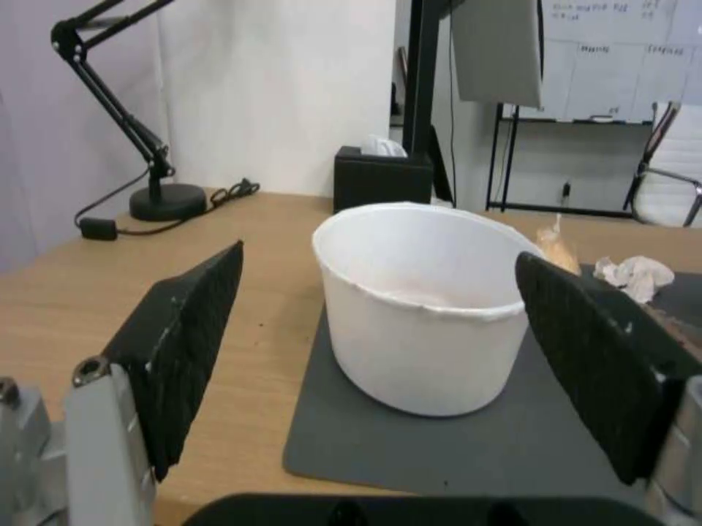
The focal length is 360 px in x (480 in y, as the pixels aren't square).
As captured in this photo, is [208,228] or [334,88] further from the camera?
[334,88]

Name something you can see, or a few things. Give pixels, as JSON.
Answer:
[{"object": "bowl", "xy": [420, 302]}]

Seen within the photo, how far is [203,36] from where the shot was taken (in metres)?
0.79

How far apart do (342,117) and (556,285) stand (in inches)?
29.79

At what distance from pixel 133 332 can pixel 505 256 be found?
376 millimetres

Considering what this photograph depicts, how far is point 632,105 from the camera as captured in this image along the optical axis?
254.6cm

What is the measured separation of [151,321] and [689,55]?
355.5 cm

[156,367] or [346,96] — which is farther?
[346,96]

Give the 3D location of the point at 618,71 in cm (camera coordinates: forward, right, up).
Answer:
(249.8, 191.4, 103.6)

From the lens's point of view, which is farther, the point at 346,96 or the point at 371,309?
the point at 346,96

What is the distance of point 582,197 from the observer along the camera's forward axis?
9.637ft

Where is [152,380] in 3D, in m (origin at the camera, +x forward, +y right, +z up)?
(0.074, -0.042, -0.018)

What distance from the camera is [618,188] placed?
2894 millimetres

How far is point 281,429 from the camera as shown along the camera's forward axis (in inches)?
11.62

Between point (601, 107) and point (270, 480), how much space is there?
10.295 ft

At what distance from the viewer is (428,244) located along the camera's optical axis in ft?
1.48

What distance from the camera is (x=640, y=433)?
0.245 feet

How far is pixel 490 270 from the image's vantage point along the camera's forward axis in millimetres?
399
